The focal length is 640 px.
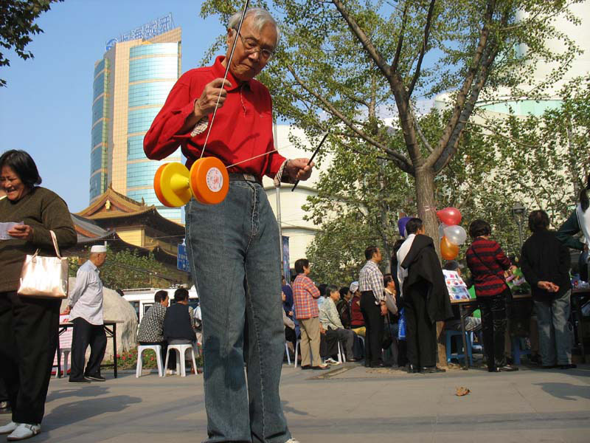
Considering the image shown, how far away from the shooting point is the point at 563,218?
3219 centimetres

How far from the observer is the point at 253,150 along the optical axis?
9.95ft

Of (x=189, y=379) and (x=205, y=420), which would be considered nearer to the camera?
(x=205, y=420)

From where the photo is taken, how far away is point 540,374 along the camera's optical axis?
705 cm

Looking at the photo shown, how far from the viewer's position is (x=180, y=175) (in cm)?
257

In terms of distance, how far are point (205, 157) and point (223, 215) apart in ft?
1.00

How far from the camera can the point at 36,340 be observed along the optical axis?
4.28 metres

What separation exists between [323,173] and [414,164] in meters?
17.9

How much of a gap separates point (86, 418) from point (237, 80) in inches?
131

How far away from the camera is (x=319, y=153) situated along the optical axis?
46.2 feet

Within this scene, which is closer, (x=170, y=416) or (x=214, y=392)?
(x=214, y=392)

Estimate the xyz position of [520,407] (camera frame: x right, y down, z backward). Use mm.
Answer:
(1539, 1272, -4352)

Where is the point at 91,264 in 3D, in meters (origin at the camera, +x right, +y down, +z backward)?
(-3.18, 0.67, -9.95)

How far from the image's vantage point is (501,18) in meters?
11.7

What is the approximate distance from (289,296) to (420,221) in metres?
5.68

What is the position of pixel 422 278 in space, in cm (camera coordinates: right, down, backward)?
(164, 73, -818)

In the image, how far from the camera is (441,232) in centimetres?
1245

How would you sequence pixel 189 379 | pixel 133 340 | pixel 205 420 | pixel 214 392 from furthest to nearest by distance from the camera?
1. pixel 133 340
2. pixel 189 379
3. pixel 205 420
4. pixel 214 392

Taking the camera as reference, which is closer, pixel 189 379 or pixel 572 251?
pixel 189 379

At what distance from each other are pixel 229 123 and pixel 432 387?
4028mm

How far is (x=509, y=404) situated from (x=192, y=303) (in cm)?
2101

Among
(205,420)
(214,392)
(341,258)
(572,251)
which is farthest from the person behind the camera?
(341,258)

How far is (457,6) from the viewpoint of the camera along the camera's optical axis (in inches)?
530
